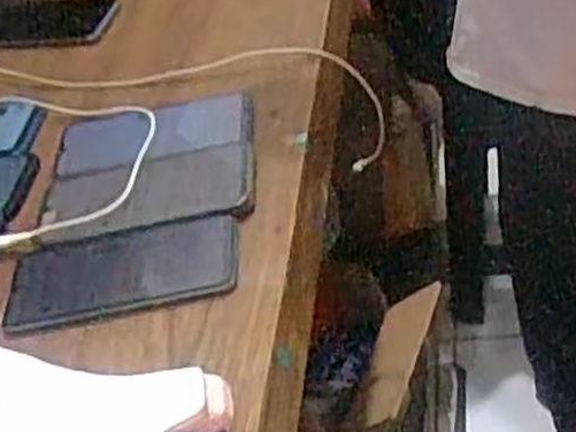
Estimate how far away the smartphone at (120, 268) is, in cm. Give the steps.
Edges: (8, 297), (238, 255)
Real size across the view ~ 16.6 cm
Size in pixels = sqrt((238 - 8)**2 + (297 - 255)**2) = 234 px
Focal length ~ 880 px
Depth = focal length * real size / size in pixels = 880 * 16.6 / 234 = 62.4 cm
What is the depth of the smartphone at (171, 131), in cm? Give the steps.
Edges: (57, 154), (253, 116)
Real size across the view ~ 16.3 cm
Size in pixels = sqrt((253 - 57)**2 + (154 - 116)**2) = 200 px
Depth = focal length * real size / size in pixels = 880 * 16.3 / 200 = 71.7 cm
